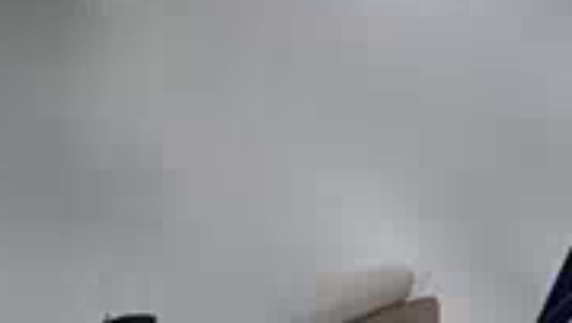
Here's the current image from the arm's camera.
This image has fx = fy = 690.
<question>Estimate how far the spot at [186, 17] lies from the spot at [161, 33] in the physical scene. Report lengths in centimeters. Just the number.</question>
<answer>1.0</answer>
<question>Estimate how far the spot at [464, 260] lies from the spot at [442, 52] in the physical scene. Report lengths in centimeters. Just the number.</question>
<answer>26.3</answer>
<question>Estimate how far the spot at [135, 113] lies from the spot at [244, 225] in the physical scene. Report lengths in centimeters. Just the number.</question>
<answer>10.2</answer>
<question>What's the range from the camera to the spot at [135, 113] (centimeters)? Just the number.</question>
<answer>24.8</answer>
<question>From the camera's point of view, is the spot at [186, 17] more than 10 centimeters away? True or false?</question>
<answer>True.</answer>
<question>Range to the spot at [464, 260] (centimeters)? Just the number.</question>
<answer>54.8</answer>
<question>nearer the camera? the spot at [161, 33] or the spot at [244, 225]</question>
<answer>spot at [161, 33]</answer>
